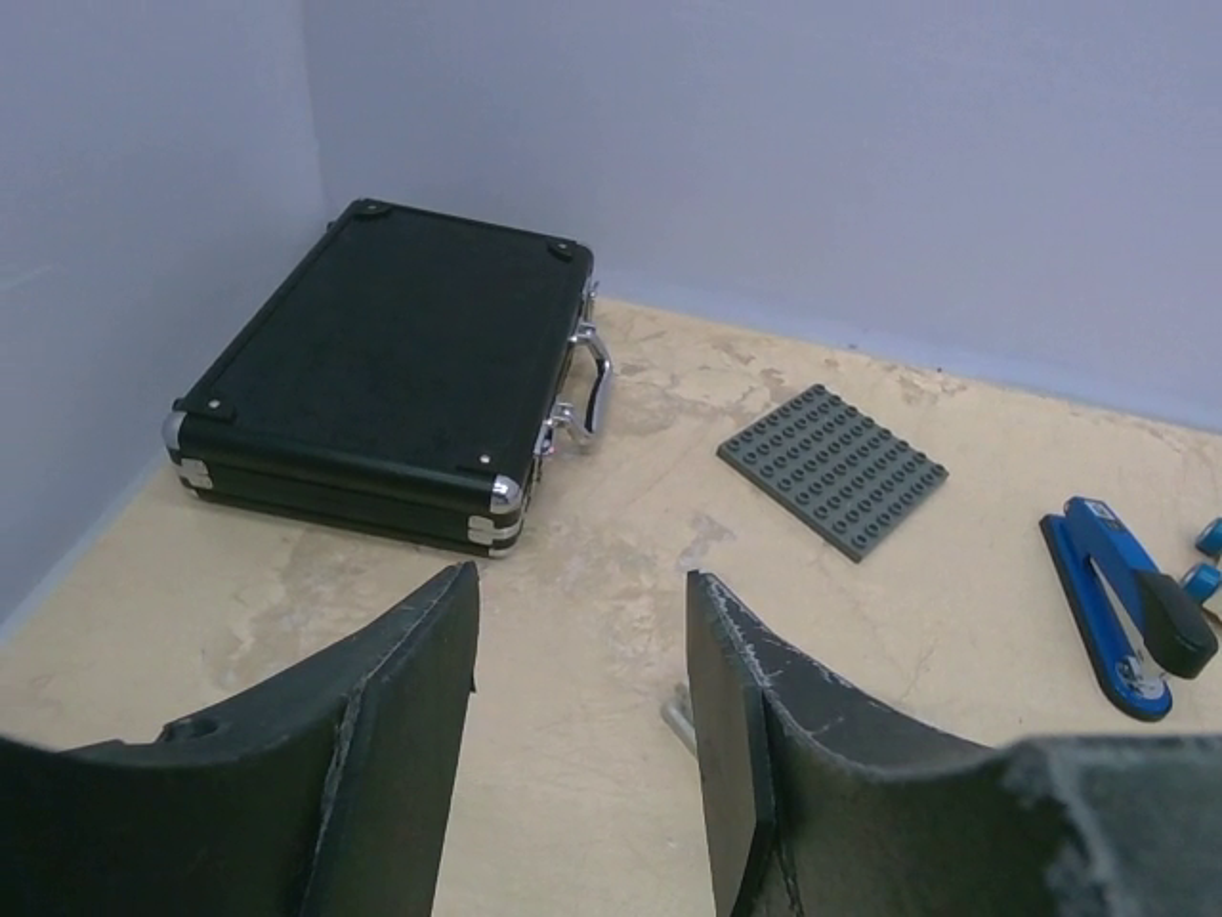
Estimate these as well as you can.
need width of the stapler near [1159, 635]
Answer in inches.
2.4
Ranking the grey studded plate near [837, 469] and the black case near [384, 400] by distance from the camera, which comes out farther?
grey studded plate
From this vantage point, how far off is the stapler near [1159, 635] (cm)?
42.1
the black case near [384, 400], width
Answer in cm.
24.3
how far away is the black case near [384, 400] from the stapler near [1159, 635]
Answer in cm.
47.1
